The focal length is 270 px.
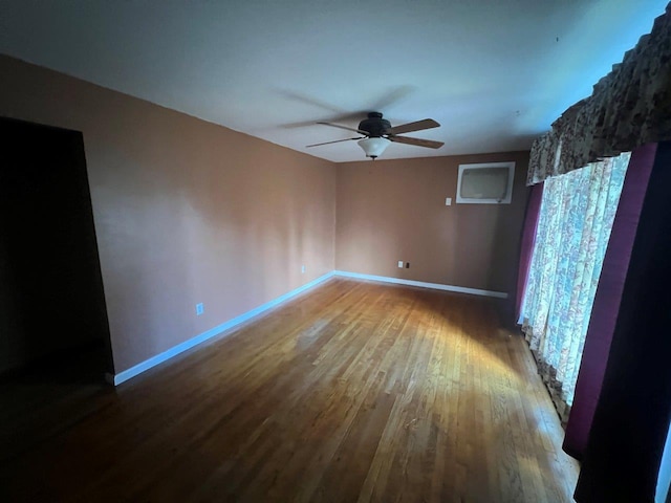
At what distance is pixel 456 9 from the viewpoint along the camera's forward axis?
3.66 ft

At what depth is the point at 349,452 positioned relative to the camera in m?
1.65

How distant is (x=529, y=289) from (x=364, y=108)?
277 cm

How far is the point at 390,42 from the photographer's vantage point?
1.34m

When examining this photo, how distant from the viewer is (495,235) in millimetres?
4270

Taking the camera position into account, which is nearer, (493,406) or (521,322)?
(493,406)

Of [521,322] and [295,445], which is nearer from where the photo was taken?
[295,445]

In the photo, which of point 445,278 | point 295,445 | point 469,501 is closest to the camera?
point 469,501

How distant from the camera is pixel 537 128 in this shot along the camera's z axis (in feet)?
9.19

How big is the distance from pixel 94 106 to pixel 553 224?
3.95 meters

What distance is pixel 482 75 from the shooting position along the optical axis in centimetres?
168

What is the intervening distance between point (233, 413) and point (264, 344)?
3.18 ft

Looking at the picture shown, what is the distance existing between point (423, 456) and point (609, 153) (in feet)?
6.56

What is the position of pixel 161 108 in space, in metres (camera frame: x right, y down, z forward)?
(-1.50, -1.24, 2.33)

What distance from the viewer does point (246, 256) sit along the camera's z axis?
340 cm

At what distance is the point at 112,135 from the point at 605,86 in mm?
3238

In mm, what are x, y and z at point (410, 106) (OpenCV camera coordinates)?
(611, -1183, 2189)

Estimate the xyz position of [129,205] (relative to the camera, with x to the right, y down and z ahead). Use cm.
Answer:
(-166, -37, 217)

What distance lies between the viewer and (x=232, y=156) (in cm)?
302

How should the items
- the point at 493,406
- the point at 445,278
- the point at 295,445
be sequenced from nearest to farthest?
the point at 295,445 < the point at 493,406 < the point at 445,278

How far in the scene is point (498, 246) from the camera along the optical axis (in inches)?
168

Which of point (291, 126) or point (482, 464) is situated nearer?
point (482, 464)

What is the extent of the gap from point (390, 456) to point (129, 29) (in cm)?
267
